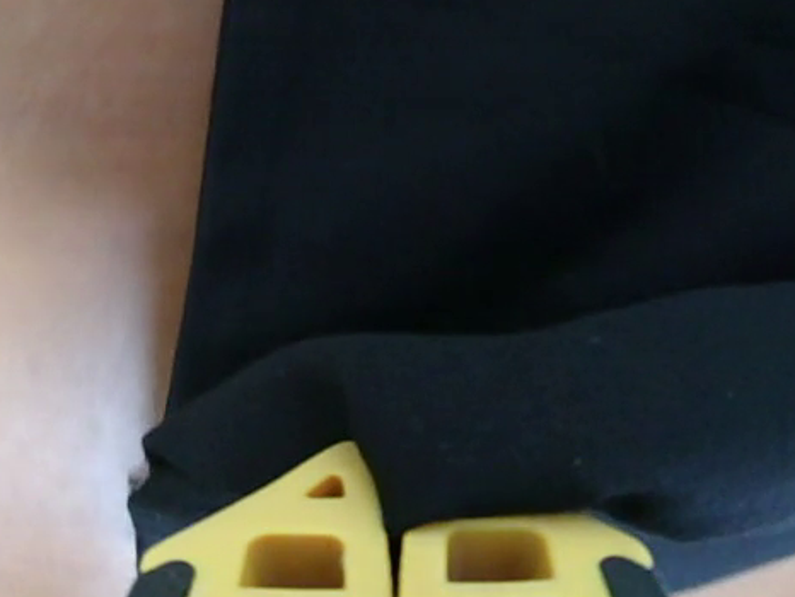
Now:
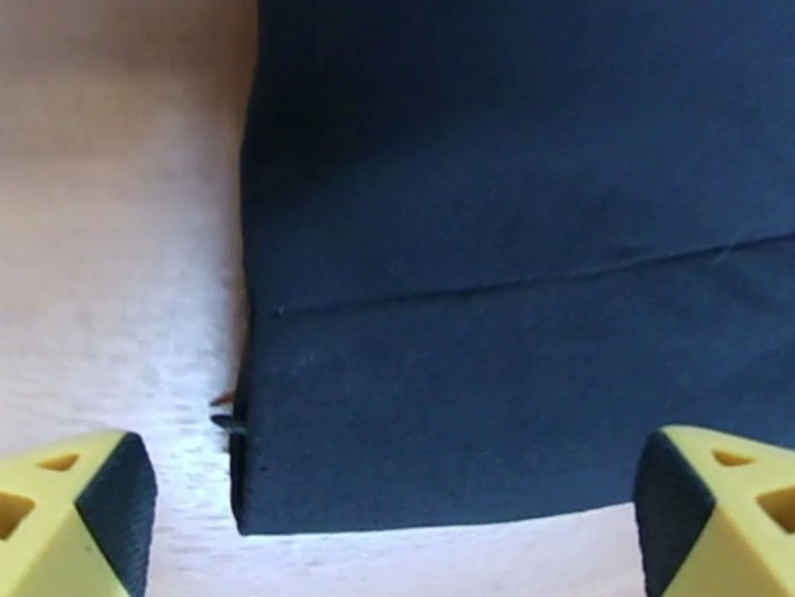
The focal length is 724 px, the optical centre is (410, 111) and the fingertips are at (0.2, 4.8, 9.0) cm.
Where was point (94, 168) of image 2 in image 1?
[50, 223]
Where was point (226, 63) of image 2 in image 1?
[179, 136]
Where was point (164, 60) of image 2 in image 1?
[119, 128]
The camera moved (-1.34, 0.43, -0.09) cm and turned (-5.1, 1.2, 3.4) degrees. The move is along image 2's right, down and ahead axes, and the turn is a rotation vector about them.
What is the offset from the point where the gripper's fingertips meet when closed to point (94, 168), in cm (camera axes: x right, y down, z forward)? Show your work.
In image 1: (50, 223)
Lens distortion: too large to triangulate
Depth by eye: about 14.2 cm
Right of the camera: about -6.7 cm
Down from the camera: about 1.2 cm
From the fingertips = (right, down, depth) - fingertips = (-6.7, 1.2, 14.2) - (0.2, 4.8, 9.0) = (-6.9, -3.6, 5.2) cm
Would the fingertips close on that exact spot? no
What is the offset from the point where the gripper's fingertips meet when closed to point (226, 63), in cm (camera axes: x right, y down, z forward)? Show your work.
In image 1: (179, 136)
Lens distortion: small
Corrected for the turn = (179, 136) rotated by (5.1, -1.2, -3.4) degrees = (162, 86)
Parallax in x = 162 - 226 = -64 px
Pixels from centre = 162 - 410 = -248 px
Depth = (focal length * move right - pixels from centre * move ahead) / parallax = (724 * (-1.34) - (-248) * (-0.09)) / (-64) = (-970.16 - 22.32) / (-64) = -992.48 / (-64) = 15.5 cm
Right of the camera = (x - centre x) * depth / focal length = (226 - 410) * 15.5 / 724 = -3.9 cm
Down from the camera = (y - centre y) * depth / focal length = (63 - 111) * 15.5 / 724 = -1.0 cm
From the fingertips = (right, down, depth) - fingertips = (-3.9, -1.0, 15.5) - (0.2, 4.8, 9.0) = (-4.1, -5.8, 6.5) cm
Would the fingertips close on that exact spot? no
